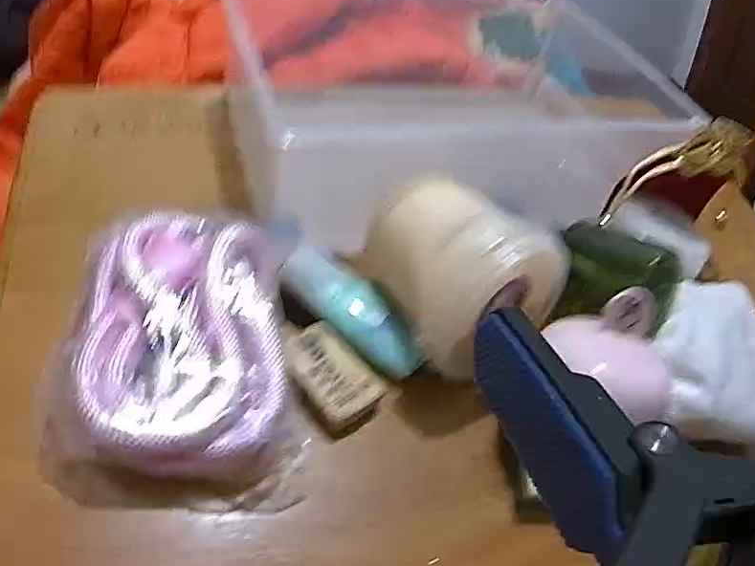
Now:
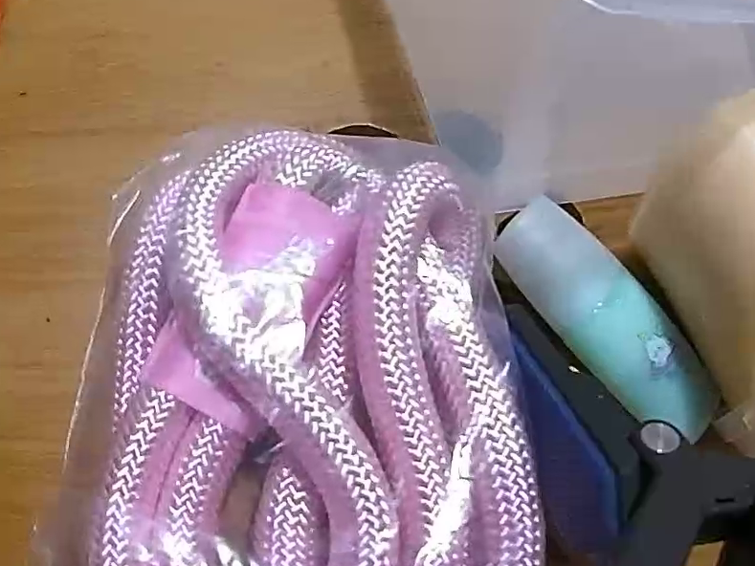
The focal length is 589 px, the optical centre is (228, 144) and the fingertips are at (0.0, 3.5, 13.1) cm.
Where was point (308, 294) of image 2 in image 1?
[179, 281]
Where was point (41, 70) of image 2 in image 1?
[43, 190]
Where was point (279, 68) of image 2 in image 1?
[178, 191]
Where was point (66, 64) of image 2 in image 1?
[58, 187]
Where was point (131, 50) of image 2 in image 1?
[95, 180]
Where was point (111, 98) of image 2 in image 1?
[84, 204]
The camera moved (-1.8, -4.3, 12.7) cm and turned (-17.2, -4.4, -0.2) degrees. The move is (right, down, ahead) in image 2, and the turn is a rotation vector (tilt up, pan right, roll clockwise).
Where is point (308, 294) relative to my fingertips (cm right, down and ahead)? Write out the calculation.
Match in image 1: (179, 281)
Lens distortion: small
Corrected for the turn = (179, 281) rotated by (17.2, 4.4, 0.2) degrees = (225, 101)
Parallax in y = 101 - 294 = -193 px
Pixels from centre = 101 - 144 = -43 px
Depth = (focal length · move down - pixels from centre · move ahead) / parallax = (589 · (-4.3) - (-43) · 12.7) / (-193) = (-2532.7 - (-546.1)) / (-193) = -1986.6 / (-193) = 10.3 cm
Right of the camera = (x - centre x) · depth / focal length = (308 - 228) · 10.3 / 589 = 1.4 cm
Down from the camera = (y - centre y) · depth / focal length = (294 - 144) · 10.3 / 589 = 2.6 cm
Offset = (right, down, depth) - fingertips = (1.4, 2.6, 10.3) - (0.0, 3.5, 13.1) = (1.4, -0.9, -2.8) cm
If I closed now, would that point be between the fingertips? maybe
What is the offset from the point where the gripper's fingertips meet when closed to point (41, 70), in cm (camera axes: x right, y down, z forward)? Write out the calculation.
Match in image 1: (43, 190)
Lens distortion: too large to triangulate
Estimated depth ≈ 16.0 cm
Right of the camera ≈ -5.3 cm
Down from the camera ≈ -2.1 cm
Offset = (right, down, depth) - fingertips = (-5.3, -2.1, 16.0) - (0.0, 3.5, 13.1) = (-5.3, -5.6, 2.9) cm
If I closed now, would that point be between the fingertips? no
